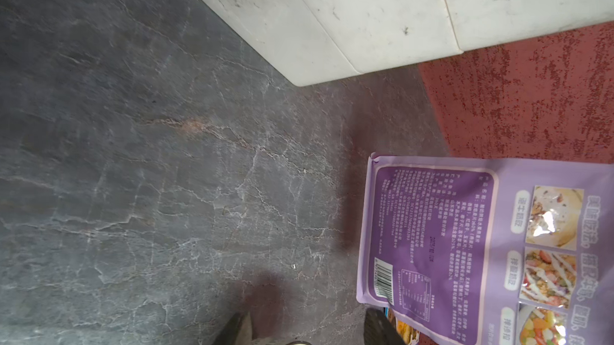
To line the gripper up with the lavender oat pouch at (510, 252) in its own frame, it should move 16 cm to the right and 5 cm down.
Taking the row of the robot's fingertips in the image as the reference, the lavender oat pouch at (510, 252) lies above it.
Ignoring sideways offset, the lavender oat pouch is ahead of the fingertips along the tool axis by 9 cm.
